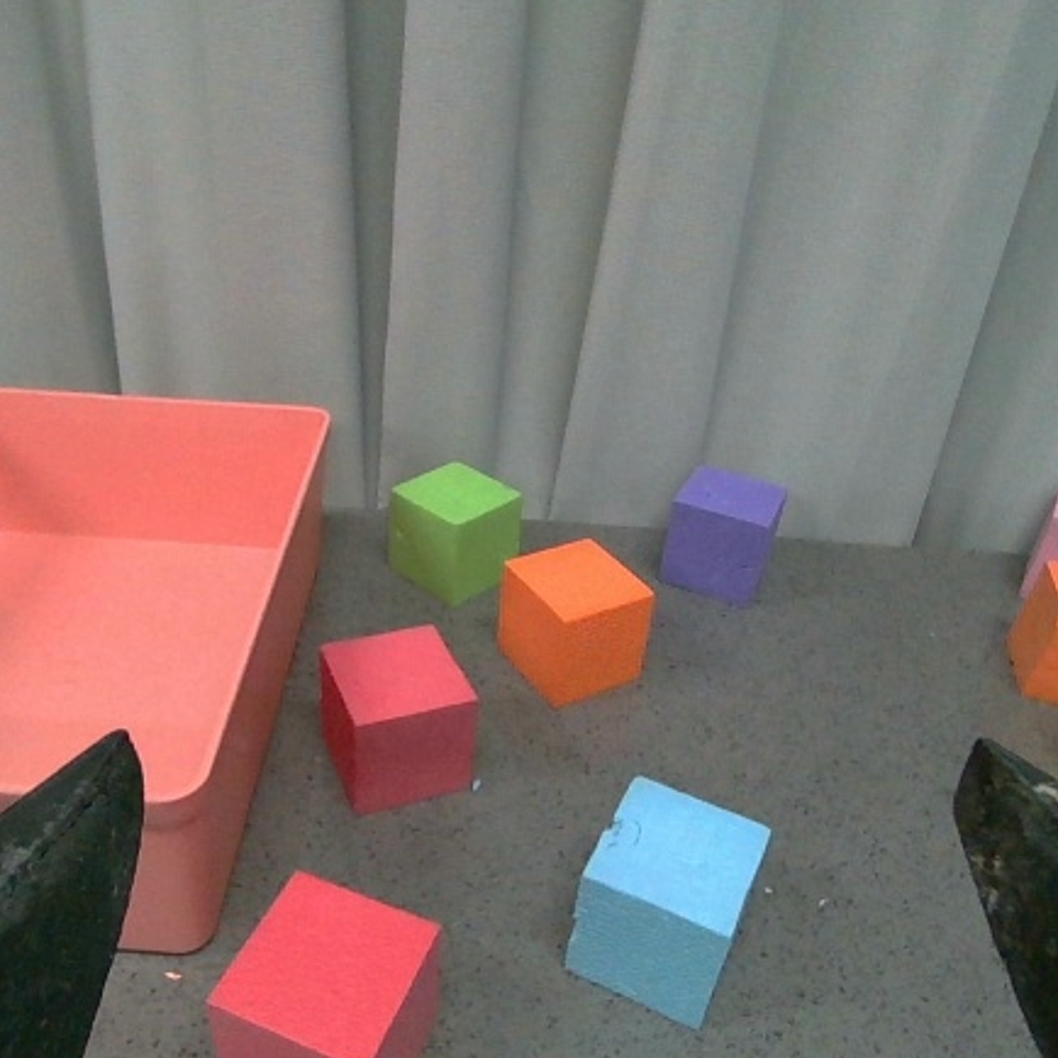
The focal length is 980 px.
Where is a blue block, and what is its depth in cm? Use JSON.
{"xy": [674, 869], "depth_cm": 37.0}
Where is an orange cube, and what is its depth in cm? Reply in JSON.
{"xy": [576, 613], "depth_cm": 50.9}
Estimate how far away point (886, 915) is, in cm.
43.0
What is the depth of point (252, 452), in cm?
61.9
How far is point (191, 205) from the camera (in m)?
0.602
